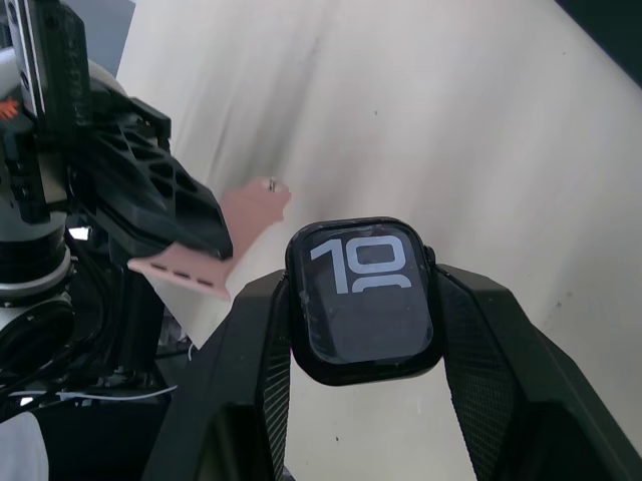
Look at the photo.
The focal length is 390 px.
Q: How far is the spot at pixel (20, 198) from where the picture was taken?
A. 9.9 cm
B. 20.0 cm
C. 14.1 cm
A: C
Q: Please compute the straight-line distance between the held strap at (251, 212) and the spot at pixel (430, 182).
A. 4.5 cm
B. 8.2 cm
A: B
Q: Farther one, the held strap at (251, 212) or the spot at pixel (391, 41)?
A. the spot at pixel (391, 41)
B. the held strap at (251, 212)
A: A
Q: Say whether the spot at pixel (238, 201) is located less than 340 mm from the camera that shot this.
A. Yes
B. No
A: A
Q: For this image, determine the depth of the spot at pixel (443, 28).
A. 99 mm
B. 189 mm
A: B
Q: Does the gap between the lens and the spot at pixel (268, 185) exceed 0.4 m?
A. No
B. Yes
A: A
